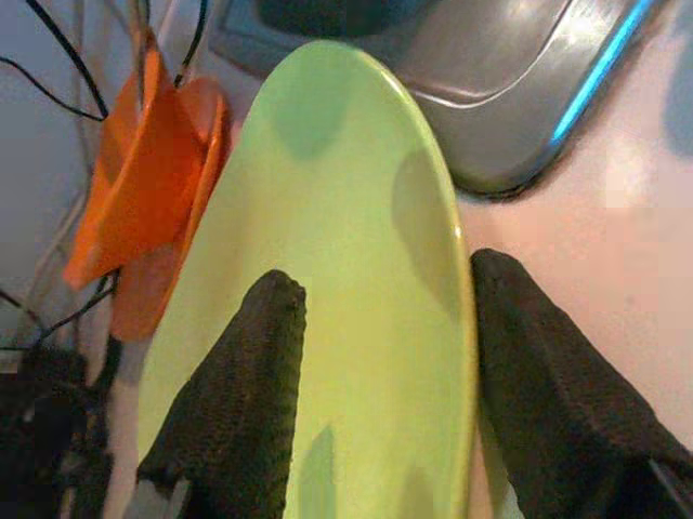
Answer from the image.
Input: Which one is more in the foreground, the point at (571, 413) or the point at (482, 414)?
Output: point at (571, 413)
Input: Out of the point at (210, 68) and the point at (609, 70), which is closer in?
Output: point at (609, 70)
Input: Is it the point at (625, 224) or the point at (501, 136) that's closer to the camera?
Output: point at (625, 224)
